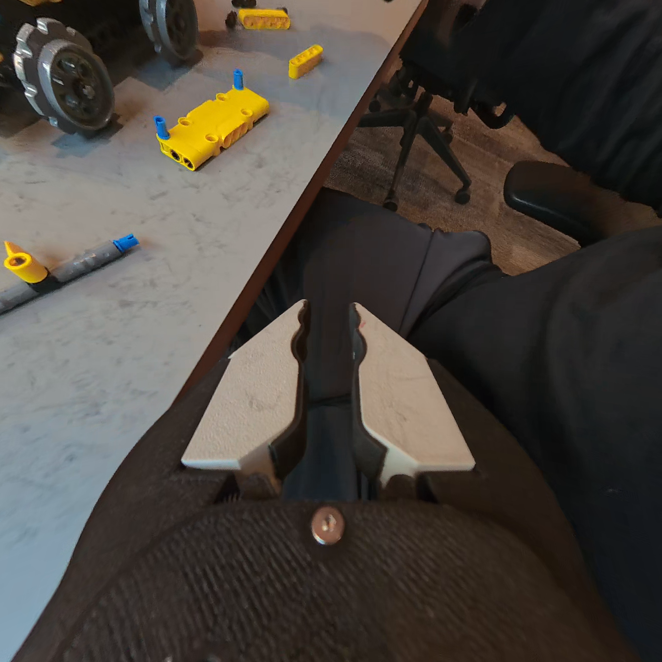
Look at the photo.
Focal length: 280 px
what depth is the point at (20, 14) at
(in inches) Close to 4.8 inches.
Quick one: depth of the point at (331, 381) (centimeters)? Somewhere near 24.1 centimeters.
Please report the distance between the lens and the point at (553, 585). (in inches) The depth is 1.8 inches.
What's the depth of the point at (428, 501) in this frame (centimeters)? Depth: 6.1 centimeters.
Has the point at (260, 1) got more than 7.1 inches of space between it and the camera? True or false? True.
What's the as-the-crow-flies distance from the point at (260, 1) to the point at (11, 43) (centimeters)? The distance is about 19.9 centimeters.
